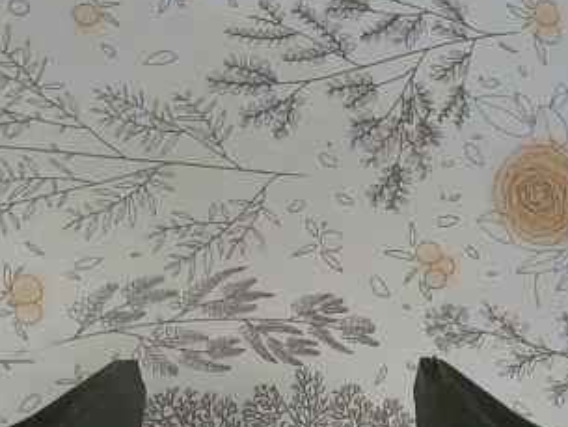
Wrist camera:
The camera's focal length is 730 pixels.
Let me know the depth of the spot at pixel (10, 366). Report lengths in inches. 9.4in
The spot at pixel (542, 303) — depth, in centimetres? 27.5cm
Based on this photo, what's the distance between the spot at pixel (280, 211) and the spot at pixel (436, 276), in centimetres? 6.3cm
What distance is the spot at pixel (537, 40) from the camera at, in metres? 0.290m
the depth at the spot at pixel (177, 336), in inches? 9.8in
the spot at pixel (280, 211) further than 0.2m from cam yes
